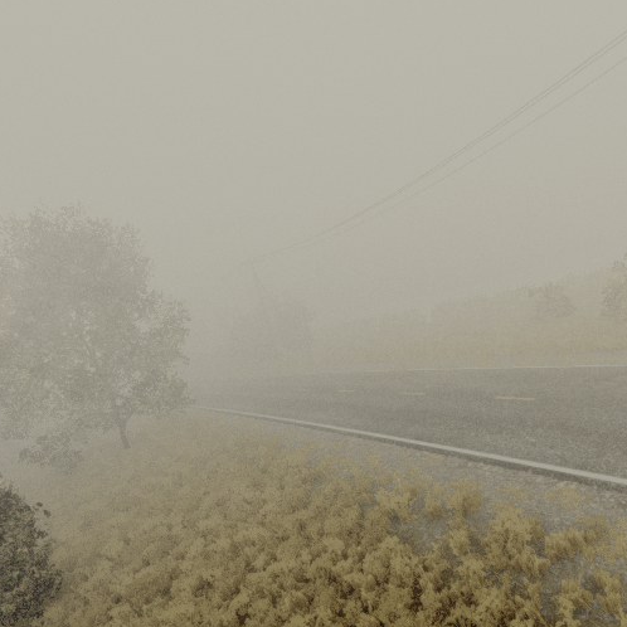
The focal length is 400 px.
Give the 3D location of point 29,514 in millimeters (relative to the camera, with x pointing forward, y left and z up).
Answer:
(10404, 7330, -5262)

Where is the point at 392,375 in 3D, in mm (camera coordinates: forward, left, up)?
(22386, -4503, -3644)

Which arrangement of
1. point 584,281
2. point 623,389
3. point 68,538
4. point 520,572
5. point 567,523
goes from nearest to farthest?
point 520,572
point 567,523
point 623,389
point 68,538
point 584,281

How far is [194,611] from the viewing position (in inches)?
326

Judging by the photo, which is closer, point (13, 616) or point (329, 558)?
point (329, 558)

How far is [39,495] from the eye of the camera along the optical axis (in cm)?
2054

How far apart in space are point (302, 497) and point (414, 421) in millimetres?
5184

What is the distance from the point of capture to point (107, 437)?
3043cm

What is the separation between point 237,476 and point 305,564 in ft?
21.9

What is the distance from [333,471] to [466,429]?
4.61 m

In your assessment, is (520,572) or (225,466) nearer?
(520,572)

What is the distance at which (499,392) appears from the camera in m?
14.7

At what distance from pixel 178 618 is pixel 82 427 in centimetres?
1995

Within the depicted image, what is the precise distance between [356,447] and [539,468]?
6.63 meters

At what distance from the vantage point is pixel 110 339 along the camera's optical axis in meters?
22.5

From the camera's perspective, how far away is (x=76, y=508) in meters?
17.8

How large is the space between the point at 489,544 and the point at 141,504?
41.0 ft

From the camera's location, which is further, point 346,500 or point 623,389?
point 623,389

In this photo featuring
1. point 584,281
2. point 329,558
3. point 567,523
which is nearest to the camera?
point 567,523

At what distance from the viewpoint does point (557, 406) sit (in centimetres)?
1204

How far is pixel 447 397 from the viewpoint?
15.9m
